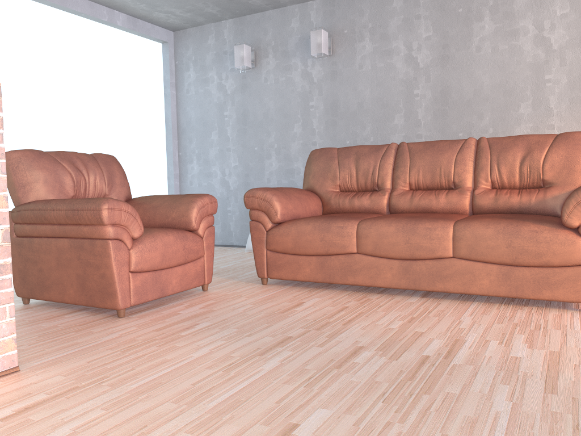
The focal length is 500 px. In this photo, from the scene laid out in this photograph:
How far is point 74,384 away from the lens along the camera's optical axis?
5.68ft

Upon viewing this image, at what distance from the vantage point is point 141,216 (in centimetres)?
326

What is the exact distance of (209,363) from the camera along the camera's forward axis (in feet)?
6.23

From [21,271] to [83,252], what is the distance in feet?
1.87

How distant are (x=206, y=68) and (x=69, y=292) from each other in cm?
356

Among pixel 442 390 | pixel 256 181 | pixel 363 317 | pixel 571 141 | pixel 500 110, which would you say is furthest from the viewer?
pixel 256 181

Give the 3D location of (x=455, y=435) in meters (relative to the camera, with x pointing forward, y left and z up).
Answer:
(1.31, -0.43, -0.57)

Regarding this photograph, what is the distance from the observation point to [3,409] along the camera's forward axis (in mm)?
1546

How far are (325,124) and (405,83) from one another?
864 mm

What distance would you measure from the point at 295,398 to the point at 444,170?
230 cm

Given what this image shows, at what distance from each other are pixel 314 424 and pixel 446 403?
1.36ft

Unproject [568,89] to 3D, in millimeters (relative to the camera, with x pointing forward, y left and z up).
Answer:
(3943, -2181, 1007)

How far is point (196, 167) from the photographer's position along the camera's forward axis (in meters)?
5.78

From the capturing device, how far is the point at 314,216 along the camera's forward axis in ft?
11.1

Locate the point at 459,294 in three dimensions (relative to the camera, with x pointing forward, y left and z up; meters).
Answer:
(2.96, -0.99, -0.45)

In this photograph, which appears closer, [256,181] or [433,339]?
[433,339]

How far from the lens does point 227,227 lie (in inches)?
221

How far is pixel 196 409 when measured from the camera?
1508 mm

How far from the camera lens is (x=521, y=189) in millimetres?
3250

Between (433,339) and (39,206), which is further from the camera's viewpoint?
(39,206)

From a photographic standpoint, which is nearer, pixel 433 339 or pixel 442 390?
pixel 442 390

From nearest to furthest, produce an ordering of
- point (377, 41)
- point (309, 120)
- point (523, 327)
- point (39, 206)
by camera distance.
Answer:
point (523, 327) → point (39, 206) → point (377, 41) → point (309, 120)

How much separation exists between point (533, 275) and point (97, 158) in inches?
108
